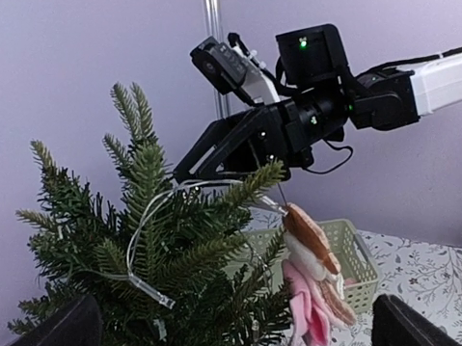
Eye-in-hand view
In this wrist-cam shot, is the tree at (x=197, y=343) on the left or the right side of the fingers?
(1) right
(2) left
2
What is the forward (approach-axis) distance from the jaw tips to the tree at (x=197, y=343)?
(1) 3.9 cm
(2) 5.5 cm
2
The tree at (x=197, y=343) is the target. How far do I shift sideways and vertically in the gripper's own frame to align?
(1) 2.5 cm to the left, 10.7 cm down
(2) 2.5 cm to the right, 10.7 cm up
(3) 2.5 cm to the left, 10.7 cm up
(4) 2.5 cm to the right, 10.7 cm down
1
